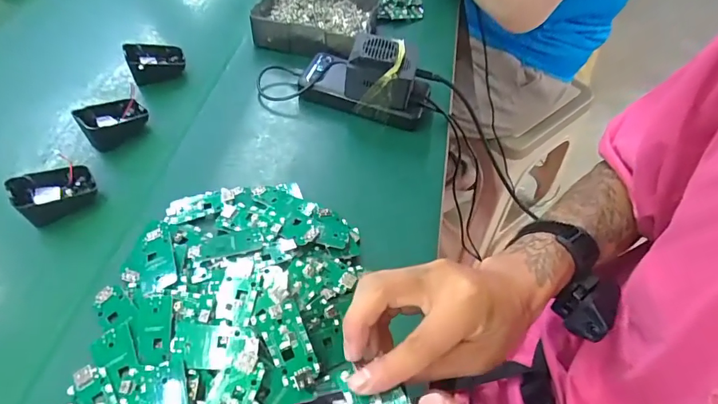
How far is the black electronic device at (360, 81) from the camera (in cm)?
51.8
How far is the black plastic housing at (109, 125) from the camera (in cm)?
49.0
